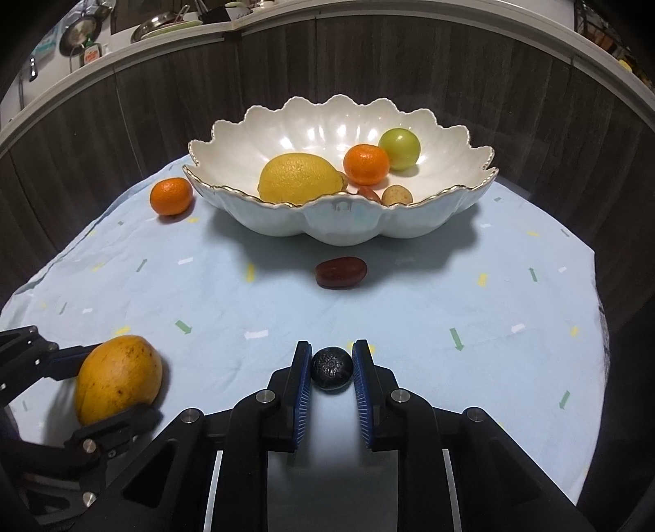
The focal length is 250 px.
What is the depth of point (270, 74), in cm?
57.9
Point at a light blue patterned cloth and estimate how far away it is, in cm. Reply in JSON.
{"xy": [470, 295], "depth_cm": 15.8}
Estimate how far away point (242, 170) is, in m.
0.239
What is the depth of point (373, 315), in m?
0.151
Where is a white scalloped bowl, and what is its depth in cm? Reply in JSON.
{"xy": [339, 228], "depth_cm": 13.3}
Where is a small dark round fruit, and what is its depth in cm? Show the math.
Pixel: (333, 367)
Opposite edges: (332, 346), (332, 391)
Apparent span = 391 − 346 = 45 px
Physical span ≈ 2.2 cm
Distance from the camera = focal length × physical span / apparent span = 250 × 2.2 / 45 = 12.2 cm
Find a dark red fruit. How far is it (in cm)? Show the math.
Pixel: (340, 271)
Opposite edges: (315, 273), (367, 273)
Apparent span = 367 − 315 = 52 px
Physical span ≈ 3.3 cm
Distance from the camera = focal length × physical span / apparent span = 250 × 3.3 / 52 = 15.9 cm
